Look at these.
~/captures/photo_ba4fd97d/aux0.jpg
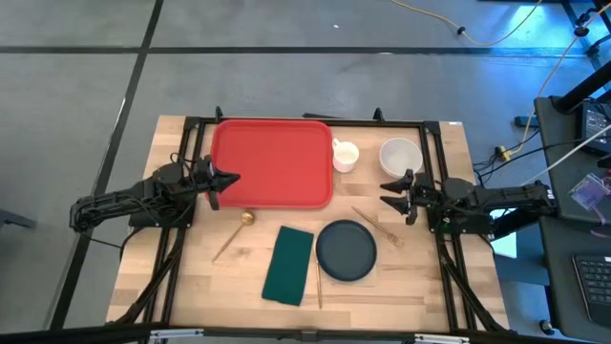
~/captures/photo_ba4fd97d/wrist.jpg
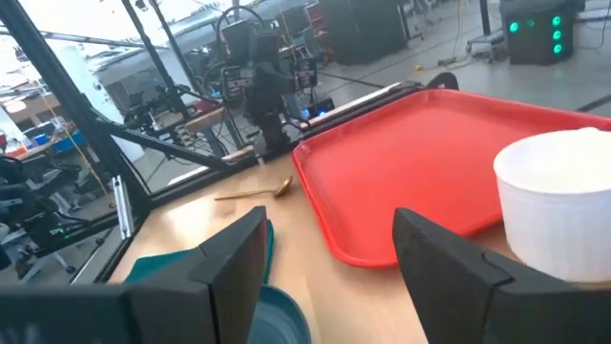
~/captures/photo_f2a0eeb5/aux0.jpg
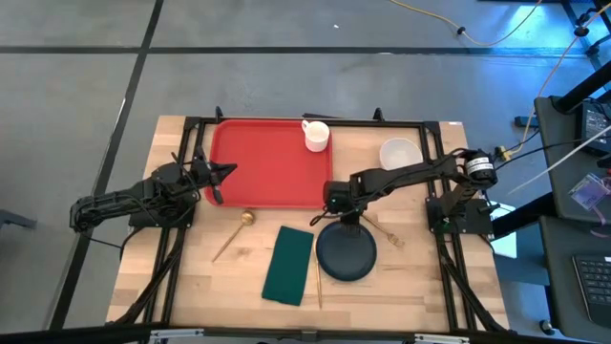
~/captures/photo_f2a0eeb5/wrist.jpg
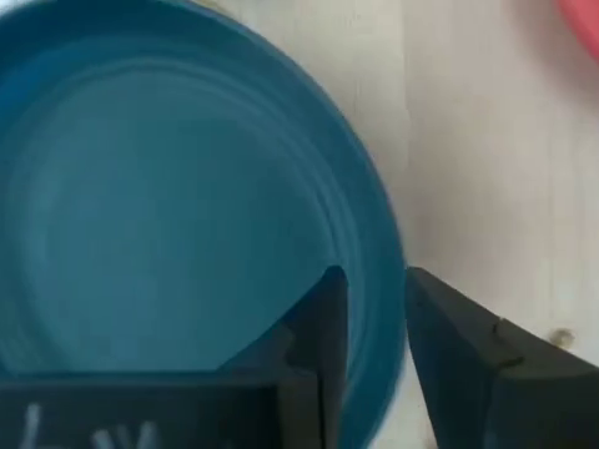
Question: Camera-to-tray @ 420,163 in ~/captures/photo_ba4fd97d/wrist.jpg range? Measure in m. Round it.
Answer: Roughly 0.48 meters.

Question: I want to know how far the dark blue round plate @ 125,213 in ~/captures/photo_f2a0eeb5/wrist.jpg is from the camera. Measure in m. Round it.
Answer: The depth is 0.16 meters.

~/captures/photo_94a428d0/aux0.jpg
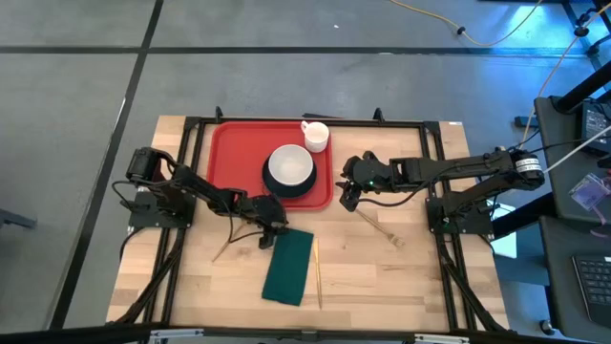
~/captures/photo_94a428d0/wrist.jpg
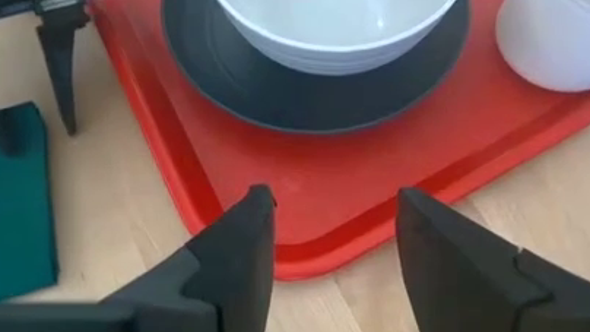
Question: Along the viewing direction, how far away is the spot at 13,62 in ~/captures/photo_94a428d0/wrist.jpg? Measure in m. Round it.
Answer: Roughly 0.33 meters from the viewpoint.

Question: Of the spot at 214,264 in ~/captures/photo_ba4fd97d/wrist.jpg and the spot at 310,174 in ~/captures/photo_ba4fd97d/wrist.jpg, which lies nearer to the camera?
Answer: Should be the spot at 214,264 in ~/captures/photo_ba4fd97d/wrist.jpg.

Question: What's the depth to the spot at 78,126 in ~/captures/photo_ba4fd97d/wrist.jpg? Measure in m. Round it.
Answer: The depth is 0.66 meters.

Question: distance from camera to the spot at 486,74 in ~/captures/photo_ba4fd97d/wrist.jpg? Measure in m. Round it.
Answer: The camera is 3.23 meters from the spot at 486,74 in ~/captures/photo_ba4fd97d/wrist.jpg.

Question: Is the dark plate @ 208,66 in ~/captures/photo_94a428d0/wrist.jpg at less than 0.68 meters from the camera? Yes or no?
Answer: yes

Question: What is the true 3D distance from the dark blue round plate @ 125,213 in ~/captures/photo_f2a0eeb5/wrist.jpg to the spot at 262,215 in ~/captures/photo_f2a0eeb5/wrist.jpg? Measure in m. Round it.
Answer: The distance is about 0.05 meters.

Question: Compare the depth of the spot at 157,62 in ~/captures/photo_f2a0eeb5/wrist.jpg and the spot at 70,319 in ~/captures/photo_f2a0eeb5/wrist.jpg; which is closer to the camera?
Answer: That's the spot at 157,62 in ~/captures/photo_f2a0eeb5/wrist.jpg.

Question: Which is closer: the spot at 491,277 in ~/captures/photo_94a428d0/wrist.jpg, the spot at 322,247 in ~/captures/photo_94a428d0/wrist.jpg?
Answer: I'd say the spot at 491,277 in ~/captures/photo_94a428d0/wrist.jpg.

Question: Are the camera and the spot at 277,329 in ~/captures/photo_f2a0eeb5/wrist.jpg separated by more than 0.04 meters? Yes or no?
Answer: yes

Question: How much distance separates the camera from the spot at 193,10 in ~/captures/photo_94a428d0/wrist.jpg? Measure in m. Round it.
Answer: 0.31 meters.

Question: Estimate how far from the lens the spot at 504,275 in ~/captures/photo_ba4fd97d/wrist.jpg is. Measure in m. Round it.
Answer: Somewhere near 0.06 meters.

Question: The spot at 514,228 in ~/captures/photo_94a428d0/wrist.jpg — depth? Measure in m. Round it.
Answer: 0.28 meters.

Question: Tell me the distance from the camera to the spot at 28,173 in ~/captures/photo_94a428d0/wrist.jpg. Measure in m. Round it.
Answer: 0.30 meters or so.

